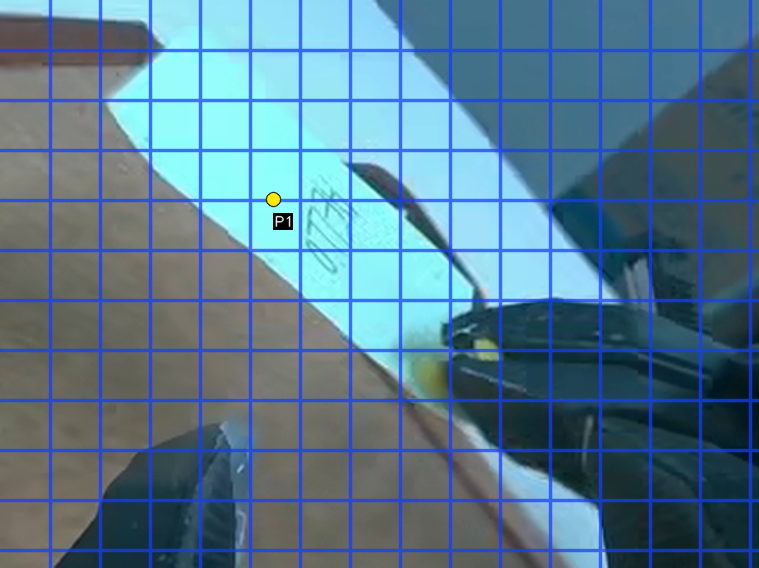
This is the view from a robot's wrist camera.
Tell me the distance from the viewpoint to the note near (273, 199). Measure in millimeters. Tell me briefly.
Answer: In this image, the depth of the note near (273, 199) is roughly 163 millimetres.
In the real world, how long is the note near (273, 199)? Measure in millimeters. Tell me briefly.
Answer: Measured end to end, the note near (273, 199) is approximately 69 millimetres.
